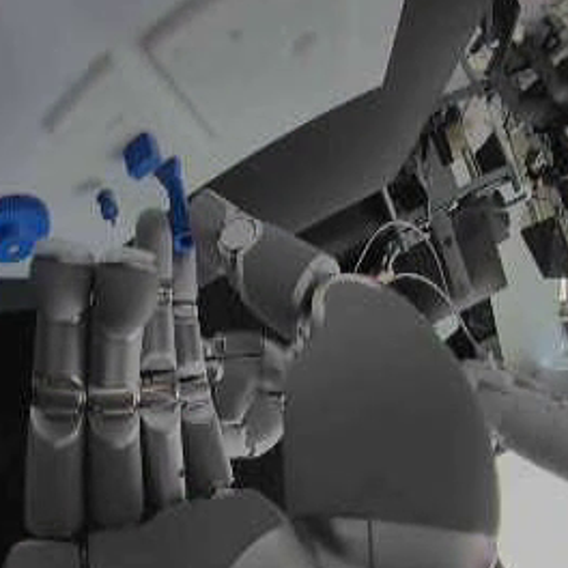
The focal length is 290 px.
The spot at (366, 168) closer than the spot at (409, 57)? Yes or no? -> no
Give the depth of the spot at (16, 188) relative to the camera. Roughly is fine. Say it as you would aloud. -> thirteen centimetres
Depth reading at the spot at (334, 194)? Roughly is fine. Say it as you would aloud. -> fifty-six centimetres
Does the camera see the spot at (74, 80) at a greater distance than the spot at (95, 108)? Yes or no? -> no
